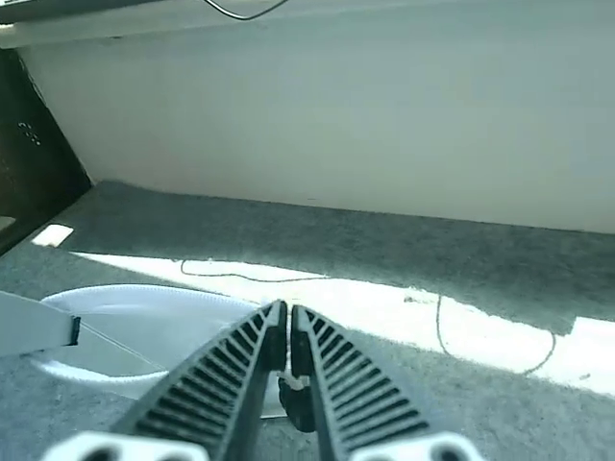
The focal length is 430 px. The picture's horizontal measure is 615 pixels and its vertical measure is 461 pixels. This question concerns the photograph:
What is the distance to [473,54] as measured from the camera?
15.27 inches

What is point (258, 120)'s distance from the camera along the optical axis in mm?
533

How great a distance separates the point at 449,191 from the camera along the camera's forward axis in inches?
19.33

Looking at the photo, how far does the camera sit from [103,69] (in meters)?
0.583

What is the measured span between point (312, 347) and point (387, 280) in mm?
350

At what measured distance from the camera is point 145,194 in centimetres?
69.8

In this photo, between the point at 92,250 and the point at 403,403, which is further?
the point at 92,250

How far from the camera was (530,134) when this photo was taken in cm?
41.5

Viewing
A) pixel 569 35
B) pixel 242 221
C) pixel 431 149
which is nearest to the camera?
pixel 569 35

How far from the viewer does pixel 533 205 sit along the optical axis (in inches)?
18.16

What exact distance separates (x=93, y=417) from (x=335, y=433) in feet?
1.269

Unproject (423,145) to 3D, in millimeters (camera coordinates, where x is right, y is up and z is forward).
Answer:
(113, 92, 466)

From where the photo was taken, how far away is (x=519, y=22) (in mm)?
358

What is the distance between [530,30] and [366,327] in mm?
291

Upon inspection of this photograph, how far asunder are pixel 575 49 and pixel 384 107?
17.3cm

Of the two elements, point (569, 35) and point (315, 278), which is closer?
point (569, 35)

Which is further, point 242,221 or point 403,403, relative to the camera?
point 242,221

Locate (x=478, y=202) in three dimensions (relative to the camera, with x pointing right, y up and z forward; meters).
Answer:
(0.178, 0.032, 0.485)

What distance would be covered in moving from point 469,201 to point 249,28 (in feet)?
0.994

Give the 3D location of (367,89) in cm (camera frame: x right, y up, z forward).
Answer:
(5.1, 14.6, 44.9)

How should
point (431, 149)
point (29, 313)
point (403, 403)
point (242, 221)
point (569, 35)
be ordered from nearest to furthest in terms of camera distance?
point (403, 403) → point (29, 313) → point (569, 35) → point (431, 149) → point (242, 221)

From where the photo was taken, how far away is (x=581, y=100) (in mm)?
379

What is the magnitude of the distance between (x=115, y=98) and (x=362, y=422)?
0.643 meters
